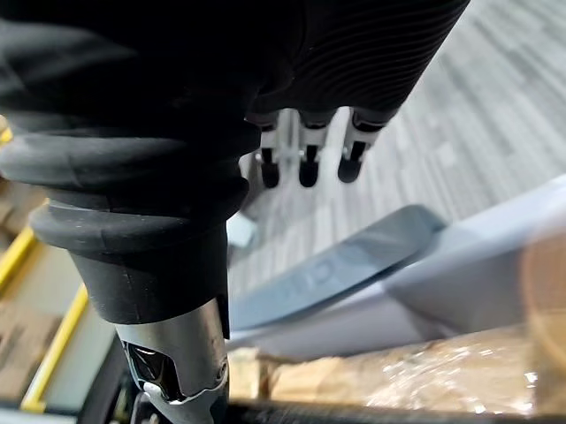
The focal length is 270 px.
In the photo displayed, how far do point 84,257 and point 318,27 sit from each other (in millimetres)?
78

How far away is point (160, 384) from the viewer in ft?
0.256

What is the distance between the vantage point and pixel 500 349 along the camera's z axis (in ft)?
0.232

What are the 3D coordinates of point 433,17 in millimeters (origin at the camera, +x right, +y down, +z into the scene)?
(41, -53, 68)

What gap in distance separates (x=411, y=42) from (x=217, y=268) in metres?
0.085

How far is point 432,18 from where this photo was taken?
2.70 inches

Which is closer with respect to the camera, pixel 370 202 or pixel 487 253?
pixel 487 253

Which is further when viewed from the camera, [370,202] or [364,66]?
[370,202]

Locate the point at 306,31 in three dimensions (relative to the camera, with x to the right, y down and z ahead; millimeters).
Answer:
(7, -44, 61)

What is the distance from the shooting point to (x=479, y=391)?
6.6 cm

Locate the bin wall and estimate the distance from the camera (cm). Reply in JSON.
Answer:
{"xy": [495, 265], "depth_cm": 7.2}

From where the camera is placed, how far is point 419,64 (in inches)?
3.35

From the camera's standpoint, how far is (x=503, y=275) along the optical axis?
7.2 cm

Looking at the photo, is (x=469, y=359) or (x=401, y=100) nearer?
(x=469, y=359)

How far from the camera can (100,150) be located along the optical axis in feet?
0.159

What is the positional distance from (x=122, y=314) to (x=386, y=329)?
91mm

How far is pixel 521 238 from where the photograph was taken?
6.6 cm

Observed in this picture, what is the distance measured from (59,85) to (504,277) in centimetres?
10.7
